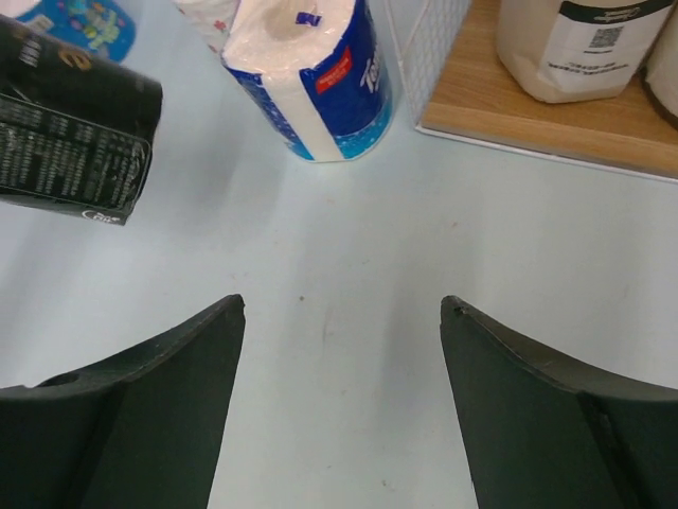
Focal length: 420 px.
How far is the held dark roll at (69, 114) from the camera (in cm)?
22.3
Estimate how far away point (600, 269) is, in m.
0.274
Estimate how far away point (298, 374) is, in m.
0.317
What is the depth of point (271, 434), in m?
0.309
